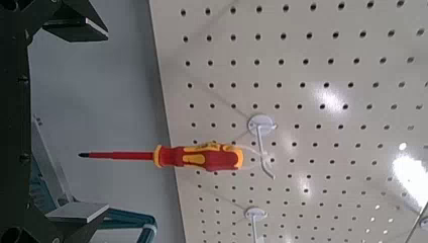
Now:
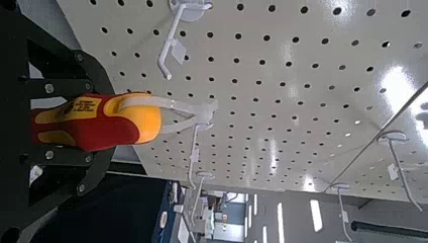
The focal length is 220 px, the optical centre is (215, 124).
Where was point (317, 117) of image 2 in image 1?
[360, 204]
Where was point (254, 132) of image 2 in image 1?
[304, 220]
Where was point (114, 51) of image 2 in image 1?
hidden
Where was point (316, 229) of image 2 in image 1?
out of view
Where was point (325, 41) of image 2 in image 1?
[358, 145]
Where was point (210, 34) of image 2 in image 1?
[273, 143]
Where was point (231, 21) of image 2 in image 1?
[290, 135]
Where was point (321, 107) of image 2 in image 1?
[362, 195]
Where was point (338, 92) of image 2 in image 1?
[374, 182]
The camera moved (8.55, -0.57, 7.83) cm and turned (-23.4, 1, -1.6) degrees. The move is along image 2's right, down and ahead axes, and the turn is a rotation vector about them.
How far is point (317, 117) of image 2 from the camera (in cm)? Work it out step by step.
In image 1: (360, 204)
Lens distortion: small
Without the rotation = (360, 204) rotated by (23.4, -1, 1.6) degrees = (345, 114)
Shift in x = 345 - 317 = 28 px
Pixels from centre = 345 - 215 = 130 px
Depth = (focal length * move right - pixels from centre * move ahead) / shift = (220 * 8.55 - 130 * 7.83) / 28 = (1881 - 1017.9) / 28 = 863.1 / 28 = 30.8 cm
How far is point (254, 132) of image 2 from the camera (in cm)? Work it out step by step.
In image 1: (304, 220)
Lens distortion: small
Without the rotation = (304, 220) rotated by (23.4, -1, 1.6) degrees = (291, 127)
Shift in x = 291 - 254 = 37 px
Pixels from centre = 291 - 215 = 76 px
Depth = (focal length * move right - pixels from centre * move ahead) / shift = (220 * 8.55 - 76 * 7.83) / 37 = (1881 - 595.08) / 37 = 1285.92 / 37 = 34.8 cm
